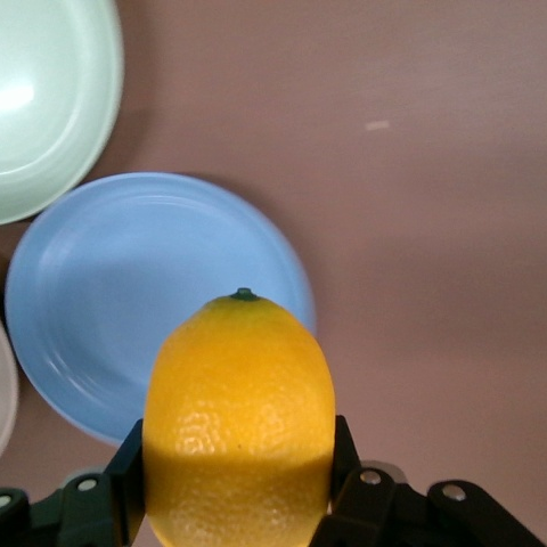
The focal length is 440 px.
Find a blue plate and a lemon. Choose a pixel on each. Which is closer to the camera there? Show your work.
Blue plate: pixel (119, 262), depth ~ 28.6 cm
Lemon: pixel (239, 418), depth ~ 11.0 cm
Depths: 11.0 < 28.6
Closer: lemon
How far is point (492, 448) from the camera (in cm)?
34.1
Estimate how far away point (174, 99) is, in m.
0.27
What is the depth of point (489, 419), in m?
0.33
